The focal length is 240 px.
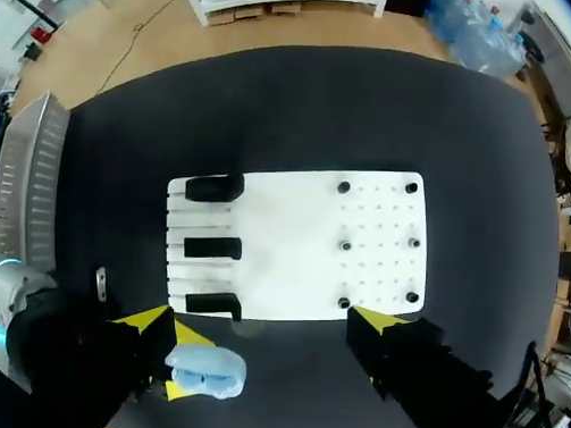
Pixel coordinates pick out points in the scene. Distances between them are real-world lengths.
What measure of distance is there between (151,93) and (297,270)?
1.056 feet

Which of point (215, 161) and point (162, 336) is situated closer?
point (162, 336)

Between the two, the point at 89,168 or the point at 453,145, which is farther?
the point at 89,168

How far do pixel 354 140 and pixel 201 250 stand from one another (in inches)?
8.04

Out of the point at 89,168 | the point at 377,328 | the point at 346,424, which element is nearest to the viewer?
the point at 377,328

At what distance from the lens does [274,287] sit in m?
0.242

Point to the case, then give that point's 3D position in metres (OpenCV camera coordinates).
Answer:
(207, 371), at (-0.044, 0.091, 0.111)

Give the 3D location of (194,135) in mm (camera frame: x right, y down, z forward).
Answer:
(-111, -98, 272)

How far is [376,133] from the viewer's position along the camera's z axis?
0.256 metres

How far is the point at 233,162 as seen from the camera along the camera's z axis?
264 millimetres

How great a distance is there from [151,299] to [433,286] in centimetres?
34.4

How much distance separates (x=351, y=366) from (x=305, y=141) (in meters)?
0.265

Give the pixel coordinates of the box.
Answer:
(25, 183)

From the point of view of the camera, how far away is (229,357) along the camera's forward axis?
0.120m

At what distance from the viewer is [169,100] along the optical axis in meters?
0.281

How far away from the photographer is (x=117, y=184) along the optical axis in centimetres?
27.3

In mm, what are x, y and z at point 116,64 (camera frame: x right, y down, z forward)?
(-1227, -1154, 1193)

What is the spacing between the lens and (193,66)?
0.937 feet

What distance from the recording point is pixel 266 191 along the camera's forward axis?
0.252 metres
